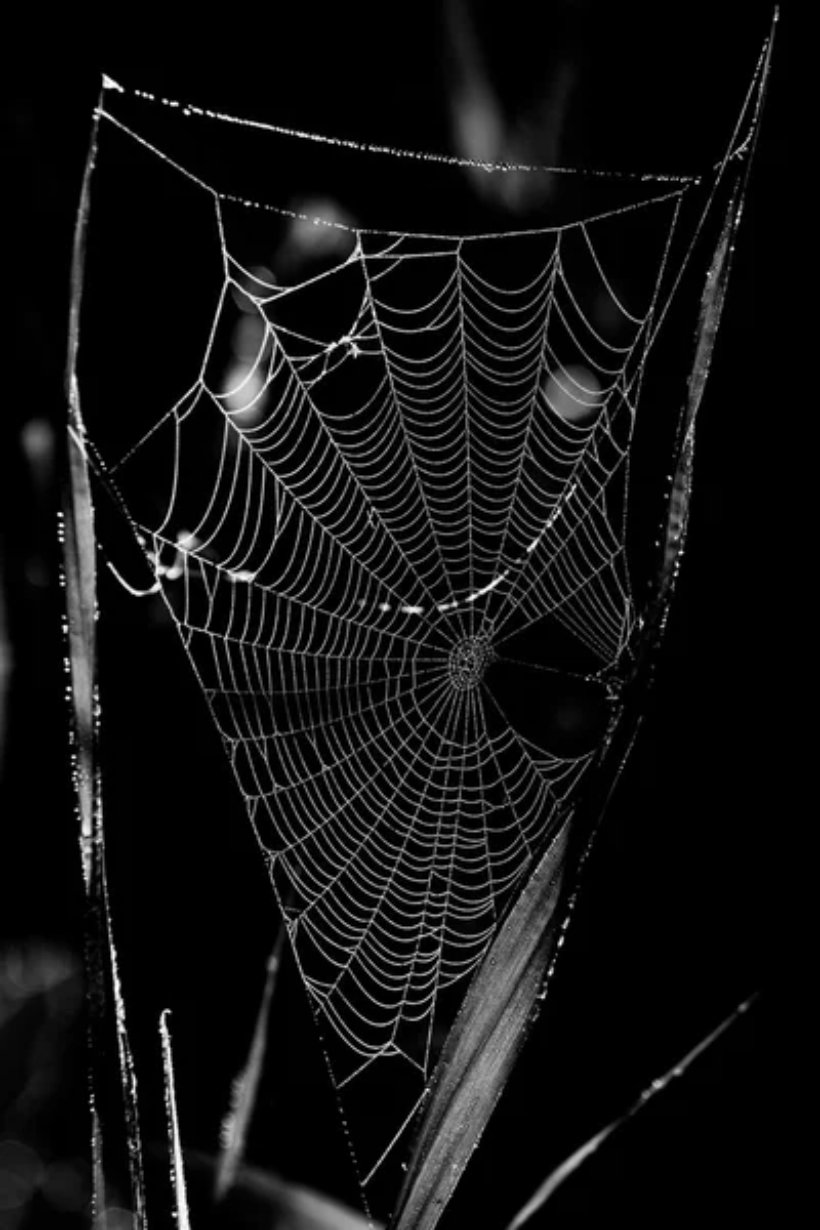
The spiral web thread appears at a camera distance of 445 millimeters.
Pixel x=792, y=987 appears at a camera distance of 433 millimeters.
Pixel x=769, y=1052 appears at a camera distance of 432 millimeters.
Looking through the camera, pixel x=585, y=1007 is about 455 millimeters away.
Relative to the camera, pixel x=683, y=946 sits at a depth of 452 millimeters.
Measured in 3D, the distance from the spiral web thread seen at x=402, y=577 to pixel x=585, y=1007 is 146 millimeters.
